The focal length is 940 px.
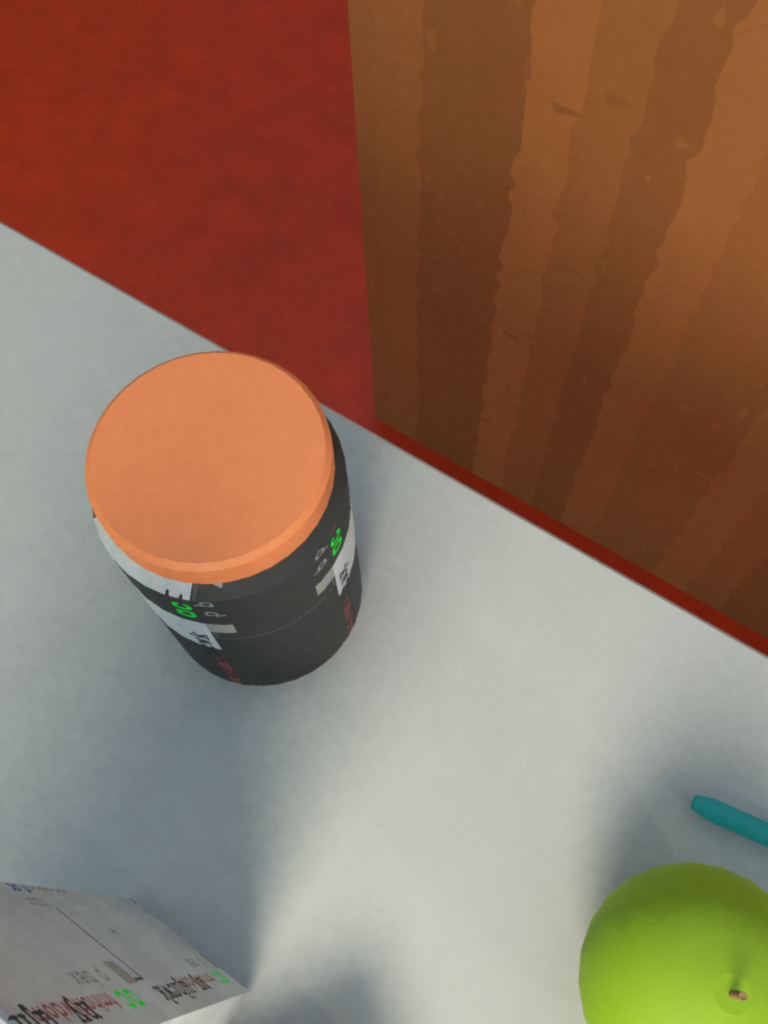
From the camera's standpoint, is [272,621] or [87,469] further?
[272,621]

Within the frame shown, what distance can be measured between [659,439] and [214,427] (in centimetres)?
75.4

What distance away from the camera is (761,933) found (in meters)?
0.304

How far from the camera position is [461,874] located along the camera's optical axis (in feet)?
1.243

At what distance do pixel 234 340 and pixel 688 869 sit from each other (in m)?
1.181

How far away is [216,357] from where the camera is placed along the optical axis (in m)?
0.317

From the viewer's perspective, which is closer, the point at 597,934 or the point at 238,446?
the point at 238,446

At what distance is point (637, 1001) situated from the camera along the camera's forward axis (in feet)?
0.986

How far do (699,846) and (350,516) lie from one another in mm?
197

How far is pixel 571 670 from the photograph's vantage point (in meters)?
0.412

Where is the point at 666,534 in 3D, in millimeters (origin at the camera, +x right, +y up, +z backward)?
(338, -27, -1129)

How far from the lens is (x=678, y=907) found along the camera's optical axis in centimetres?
31.1

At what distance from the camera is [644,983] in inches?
11.83

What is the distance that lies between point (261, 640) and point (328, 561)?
0.045m

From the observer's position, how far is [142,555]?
0.289m

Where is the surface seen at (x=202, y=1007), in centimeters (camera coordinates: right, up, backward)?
(-5.4, -14.8, -28.2)
